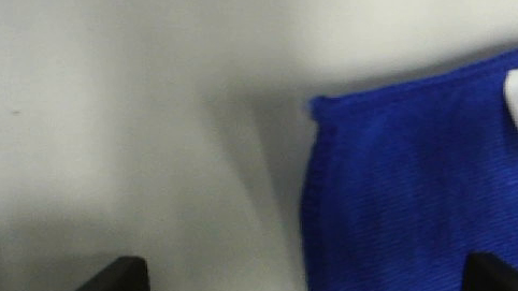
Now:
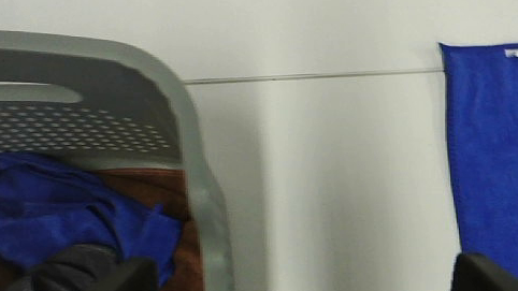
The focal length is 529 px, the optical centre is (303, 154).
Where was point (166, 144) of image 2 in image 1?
out of view
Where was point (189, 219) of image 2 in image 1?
out of view
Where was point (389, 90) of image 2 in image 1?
out of view
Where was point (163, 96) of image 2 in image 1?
out of view
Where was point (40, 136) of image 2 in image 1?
out of view
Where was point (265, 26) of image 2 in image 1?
out of view
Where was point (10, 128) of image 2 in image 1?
out of view
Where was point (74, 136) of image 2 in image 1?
out of view
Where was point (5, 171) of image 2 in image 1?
out of view
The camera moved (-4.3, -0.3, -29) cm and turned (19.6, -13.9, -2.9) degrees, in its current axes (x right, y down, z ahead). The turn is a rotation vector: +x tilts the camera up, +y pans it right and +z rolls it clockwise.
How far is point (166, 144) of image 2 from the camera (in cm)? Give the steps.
Same point in image 1: out of view, so can't triangulate
Estimated depth ≈ 38.3 cm
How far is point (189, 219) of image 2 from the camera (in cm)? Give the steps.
Same point in image 1: out of view, so can't triangulate
Estimated depth ≈ 38.5 cm
